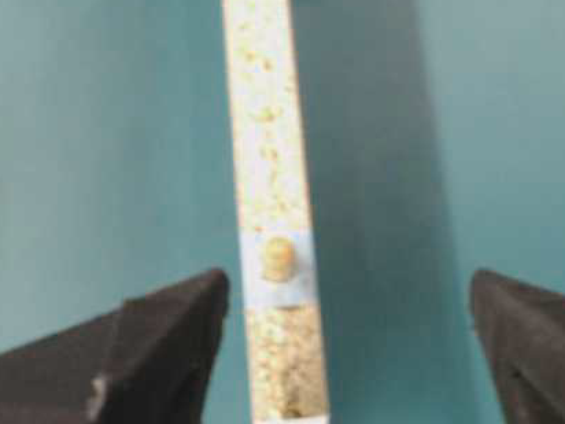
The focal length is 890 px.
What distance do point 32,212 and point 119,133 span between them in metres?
0.038

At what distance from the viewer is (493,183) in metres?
0.281

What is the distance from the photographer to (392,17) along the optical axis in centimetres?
31.5

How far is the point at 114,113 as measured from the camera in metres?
0.304

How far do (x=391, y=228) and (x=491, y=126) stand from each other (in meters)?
0.050

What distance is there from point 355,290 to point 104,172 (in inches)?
3.62

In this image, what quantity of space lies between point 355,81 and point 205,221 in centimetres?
7.2

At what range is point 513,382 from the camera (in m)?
0.131

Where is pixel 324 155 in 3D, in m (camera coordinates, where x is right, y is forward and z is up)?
(0.014, 0.292, 0.018)

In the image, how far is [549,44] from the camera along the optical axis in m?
0.303

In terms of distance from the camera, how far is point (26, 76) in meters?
0.312

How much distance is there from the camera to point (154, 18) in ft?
1.038

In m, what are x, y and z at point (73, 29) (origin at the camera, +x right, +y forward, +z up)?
(-0.073, 0.318, 0.063)

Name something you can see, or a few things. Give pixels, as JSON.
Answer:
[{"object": "rod", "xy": [277, 258]}]

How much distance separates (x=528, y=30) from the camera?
30.6 centimetres
